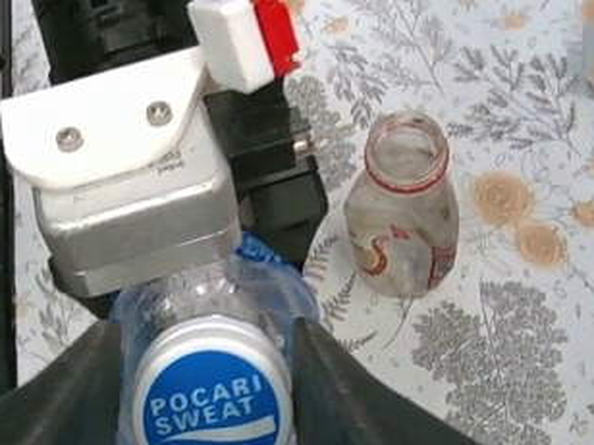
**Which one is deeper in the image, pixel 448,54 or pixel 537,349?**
Pixel 448,54.

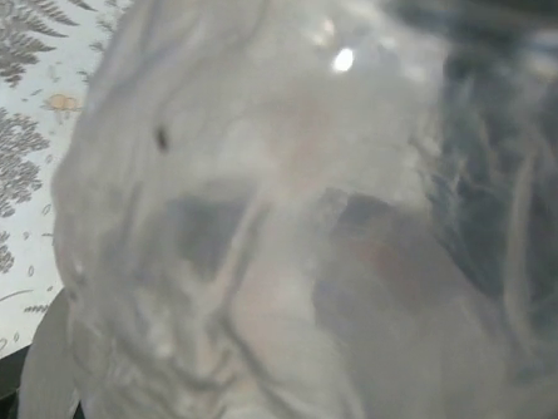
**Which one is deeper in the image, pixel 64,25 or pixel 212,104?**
Pixel 64,25.

